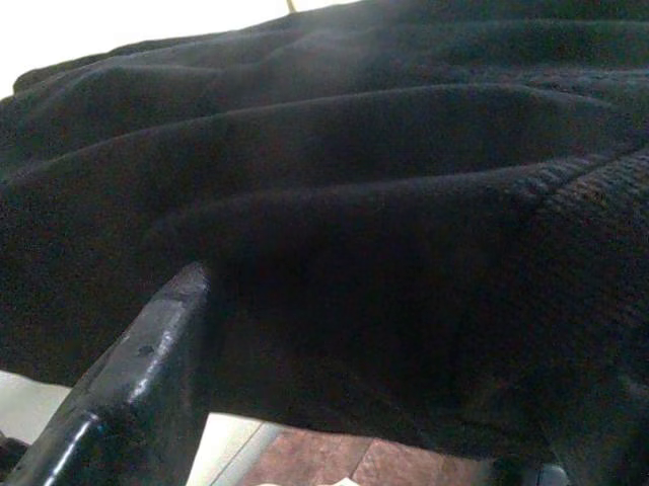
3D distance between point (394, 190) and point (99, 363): 6 cm
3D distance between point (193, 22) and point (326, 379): 86 cm
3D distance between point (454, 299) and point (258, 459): 91 cm
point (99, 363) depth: 7 cm
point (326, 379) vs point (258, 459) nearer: point (326, 379)
